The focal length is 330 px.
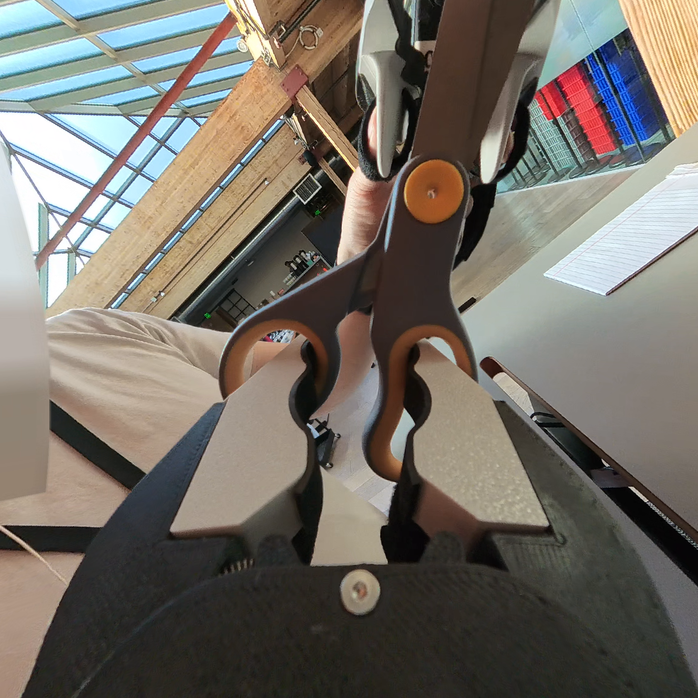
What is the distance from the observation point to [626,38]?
2.350 metres

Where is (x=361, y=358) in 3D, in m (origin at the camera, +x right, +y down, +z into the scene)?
(0.014, 0.011, 0.349)

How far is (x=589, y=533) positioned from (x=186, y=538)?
2.92 inches

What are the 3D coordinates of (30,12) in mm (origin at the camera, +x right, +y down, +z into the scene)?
(-3580, -3800, 4112)

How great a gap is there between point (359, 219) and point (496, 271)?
3221 millimetres

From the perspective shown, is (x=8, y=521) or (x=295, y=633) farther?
(x=8, y=521)

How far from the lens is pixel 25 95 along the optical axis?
5088 millimetres

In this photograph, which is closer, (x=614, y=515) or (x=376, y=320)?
(x=376, y=320)

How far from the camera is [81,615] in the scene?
0.171 feet

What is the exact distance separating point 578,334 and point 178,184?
580.1 centimetres

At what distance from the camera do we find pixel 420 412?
0.329 feet

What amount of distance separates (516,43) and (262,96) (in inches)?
226.24

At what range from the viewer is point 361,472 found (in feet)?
7.341

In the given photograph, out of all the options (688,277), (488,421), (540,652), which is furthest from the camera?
(688,277)

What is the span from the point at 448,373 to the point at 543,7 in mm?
124

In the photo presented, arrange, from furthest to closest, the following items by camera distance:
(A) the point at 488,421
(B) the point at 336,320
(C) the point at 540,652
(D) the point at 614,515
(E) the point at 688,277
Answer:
(E) the point at 688,277 > (D) the point at 614,515 > (B) the point at 336,320 > (A) the point at 488,421 > (C) the point at 540,652

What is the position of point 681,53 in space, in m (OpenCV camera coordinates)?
(0.648, -0.573, 0.633)

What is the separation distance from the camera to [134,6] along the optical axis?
4.387 m

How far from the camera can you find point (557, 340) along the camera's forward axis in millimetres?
354

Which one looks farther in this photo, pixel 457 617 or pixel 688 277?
pixel 688 277

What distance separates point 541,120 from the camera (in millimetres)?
3549

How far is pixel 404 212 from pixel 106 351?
0.346 m

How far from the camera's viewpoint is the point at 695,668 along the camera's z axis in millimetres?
138
